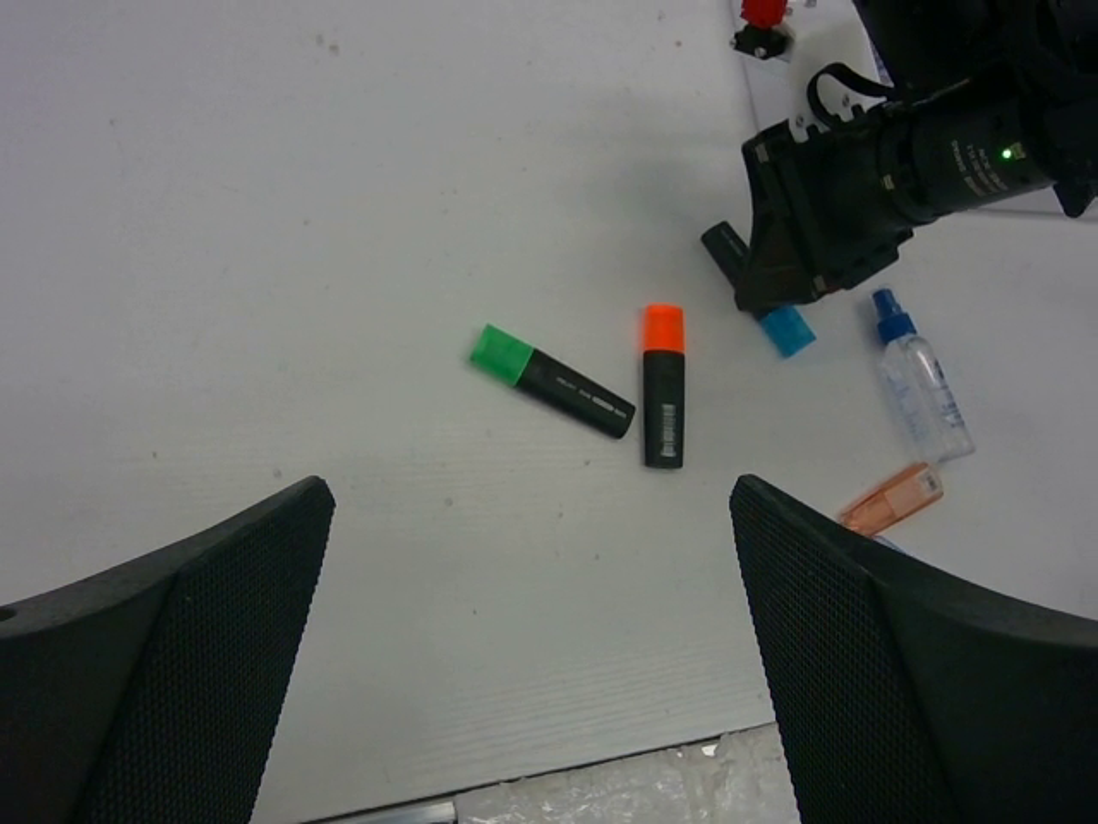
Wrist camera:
Q: Report the longest visible dimension of the small blue-capped bottle near <913, 373>. Tell me briefly.
A: Measured end to end, the small blue-capped bottle near <913, 373> is approximately 12.6cm.
Q: Give an estimate of the distance between the small blue-capped bottle near <913, 373> and the orange highlighter near <664, 342>. Tell me briefly.
A: distance from the small blue-capped bottle near <913, 373> to the orange highlighter near <664, 342> is roughly 18.3cm
